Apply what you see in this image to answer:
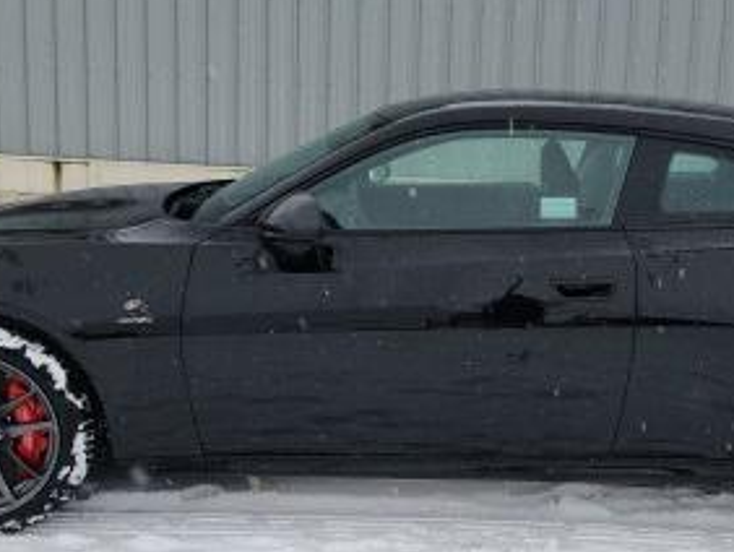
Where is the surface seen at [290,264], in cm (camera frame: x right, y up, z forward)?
(-25, 4, 429)

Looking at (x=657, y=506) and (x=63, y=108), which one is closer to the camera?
(x=657, y=506)

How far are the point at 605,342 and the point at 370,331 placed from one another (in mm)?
762

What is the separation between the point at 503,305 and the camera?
4200 mm

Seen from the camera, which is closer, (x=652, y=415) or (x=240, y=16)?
(x=652, y=415)

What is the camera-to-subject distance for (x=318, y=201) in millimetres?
4347

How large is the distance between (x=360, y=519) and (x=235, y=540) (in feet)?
1.47

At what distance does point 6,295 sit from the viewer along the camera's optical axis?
435 cm

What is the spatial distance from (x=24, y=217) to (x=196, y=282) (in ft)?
2.84

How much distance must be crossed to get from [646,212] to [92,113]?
561cm

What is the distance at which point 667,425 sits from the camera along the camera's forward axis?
167 inches

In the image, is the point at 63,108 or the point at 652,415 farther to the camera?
the point at 63,108

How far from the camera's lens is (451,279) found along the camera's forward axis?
4.22 metres

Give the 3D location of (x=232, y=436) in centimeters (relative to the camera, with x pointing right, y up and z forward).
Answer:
(-44, -53, 437)

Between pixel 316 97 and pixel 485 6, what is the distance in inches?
50.8

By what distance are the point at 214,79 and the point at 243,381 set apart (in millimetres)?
4909

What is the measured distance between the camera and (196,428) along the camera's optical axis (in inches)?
172

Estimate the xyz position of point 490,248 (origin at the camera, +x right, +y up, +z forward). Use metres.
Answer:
(0.40, 0.09, 4.25)

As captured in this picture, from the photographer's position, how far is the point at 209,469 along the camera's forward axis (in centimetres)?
447

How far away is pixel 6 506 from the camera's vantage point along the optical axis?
4.38m

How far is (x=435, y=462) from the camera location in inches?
171
